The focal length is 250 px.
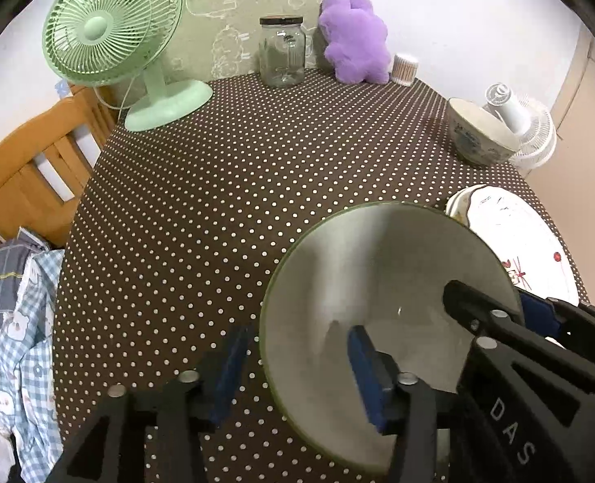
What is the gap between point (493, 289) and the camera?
0.098m

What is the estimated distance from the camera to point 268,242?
0.211 metres

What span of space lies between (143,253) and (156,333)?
0.263 ft

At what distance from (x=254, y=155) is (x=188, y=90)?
24.5 centimetres

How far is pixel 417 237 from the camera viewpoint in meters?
0.125

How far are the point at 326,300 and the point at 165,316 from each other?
0.134 meters

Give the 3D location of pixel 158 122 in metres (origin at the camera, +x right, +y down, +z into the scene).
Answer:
(-0.220, -0.197, 0.327)

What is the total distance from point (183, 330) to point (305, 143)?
0.796ft

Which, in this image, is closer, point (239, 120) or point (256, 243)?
point (256, 243)

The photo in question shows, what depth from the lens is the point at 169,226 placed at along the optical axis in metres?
0.219

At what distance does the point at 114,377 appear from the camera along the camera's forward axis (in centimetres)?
14.0

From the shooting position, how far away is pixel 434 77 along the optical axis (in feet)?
1.730

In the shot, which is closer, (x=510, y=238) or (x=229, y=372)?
(x=229, y=372)

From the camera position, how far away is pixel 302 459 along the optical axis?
119 mm

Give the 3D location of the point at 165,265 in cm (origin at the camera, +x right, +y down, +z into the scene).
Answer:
(-11.7, 1.9, 19.8)

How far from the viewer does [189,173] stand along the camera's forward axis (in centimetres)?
26.3

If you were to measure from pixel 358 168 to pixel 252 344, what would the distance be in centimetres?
20.9

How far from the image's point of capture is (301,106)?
0.348 meters

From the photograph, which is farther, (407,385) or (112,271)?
(112,271)

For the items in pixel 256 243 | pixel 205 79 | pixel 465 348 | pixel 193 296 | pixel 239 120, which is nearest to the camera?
pixel 465 348

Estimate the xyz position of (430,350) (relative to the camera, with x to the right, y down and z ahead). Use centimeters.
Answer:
(7.5, 5.9, 11.6)

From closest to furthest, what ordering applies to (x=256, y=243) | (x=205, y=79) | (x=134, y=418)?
1. (x=134, y=418)
2. (x=256, y=243)
3. (x=205, y=79)

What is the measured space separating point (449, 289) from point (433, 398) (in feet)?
0.237
